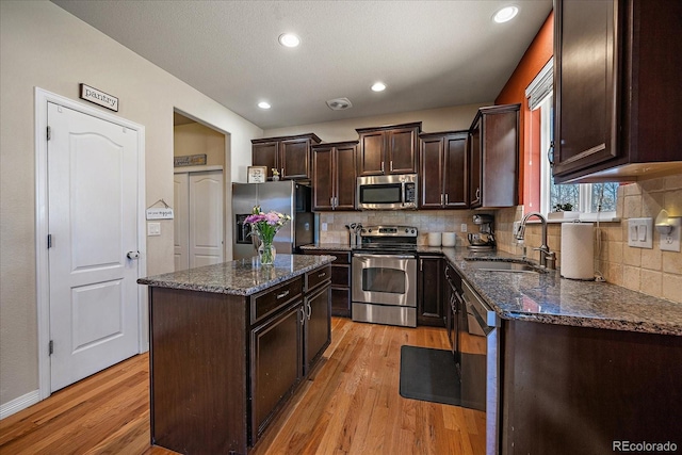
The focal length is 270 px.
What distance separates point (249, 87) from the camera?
10.3ft

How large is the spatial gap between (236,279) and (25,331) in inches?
64.6

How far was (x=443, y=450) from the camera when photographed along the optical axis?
1.45m

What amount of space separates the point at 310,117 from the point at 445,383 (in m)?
3.67

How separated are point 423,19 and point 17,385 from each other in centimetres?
378

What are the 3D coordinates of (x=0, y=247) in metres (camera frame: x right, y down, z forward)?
(-2.14, 0.13, 1.70)

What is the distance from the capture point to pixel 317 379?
6.92 ft

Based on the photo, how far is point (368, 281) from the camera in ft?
10.9

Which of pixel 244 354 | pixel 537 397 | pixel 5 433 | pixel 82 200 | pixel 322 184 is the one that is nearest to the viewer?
pixel 537 397

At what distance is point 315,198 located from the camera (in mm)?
3883

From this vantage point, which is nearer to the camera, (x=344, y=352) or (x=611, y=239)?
(x=611, y=239)

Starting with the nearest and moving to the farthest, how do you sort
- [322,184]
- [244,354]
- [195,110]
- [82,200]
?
[244,354], [82,200], [195,110], [322,184]

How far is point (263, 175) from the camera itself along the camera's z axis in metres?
3.84

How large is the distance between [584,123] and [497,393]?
3.58 feet

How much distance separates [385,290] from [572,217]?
77.6 inches

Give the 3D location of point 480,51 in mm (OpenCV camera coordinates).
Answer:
(1249, -1579, 2438)

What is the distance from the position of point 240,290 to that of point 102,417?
143 centimetres

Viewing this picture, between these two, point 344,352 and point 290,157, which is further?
point 290,157

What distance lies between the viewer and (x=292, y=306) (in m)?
1.76

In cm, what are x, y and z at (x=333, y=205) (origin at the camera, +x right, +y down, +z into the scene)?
(-11, -31, 382)

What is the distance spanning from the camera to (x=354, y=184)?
146 inches

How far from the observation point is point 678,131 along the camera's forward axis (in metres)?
0.78
